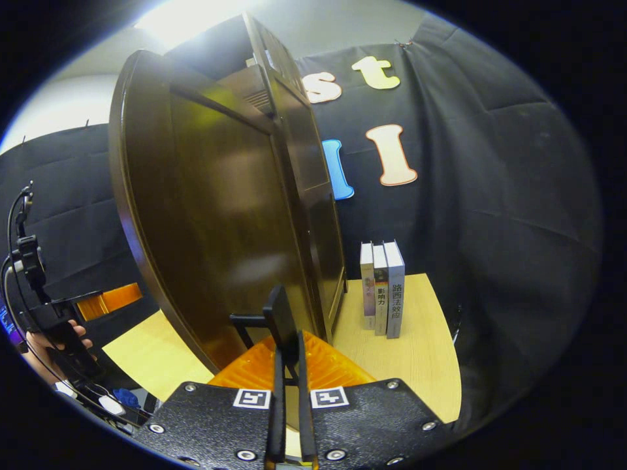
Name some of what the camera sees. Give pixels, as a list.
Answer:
- light wooden table (413, 352)

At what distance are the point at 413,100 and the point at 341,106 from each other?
3.31 inches

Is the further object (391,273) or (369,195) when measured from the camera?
(369,195)

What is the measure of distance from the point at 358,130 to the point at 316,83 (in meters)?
0.092

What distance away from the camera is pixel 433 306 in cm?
11.4

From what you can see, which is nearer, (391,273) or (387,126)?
(391,273)

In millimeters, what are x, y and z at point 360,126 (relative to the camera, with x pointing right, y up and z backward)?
(53, 131, -193)

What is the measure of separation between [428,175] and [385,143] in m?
0.058

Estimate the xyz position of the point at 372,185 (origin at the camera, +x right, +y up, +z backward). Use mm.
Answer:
(62, 58, -205)

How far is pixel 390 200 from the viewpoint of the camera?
0.202 meters

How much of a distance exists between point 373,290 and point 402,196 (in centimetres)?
13.9

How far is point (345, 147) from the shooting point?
0.668 feet

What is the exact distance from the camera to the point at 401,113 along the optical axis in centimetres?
17.4

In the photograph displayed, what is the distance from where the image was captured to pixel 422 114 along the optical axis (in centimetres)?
16.5

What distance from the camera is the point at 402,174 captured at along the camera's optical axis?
0.630ft

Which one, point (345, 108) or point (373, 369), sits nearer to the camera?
point (373, 369)

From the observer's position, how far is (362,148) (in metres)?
0.198

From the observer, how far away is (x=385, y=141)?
0.619 feet
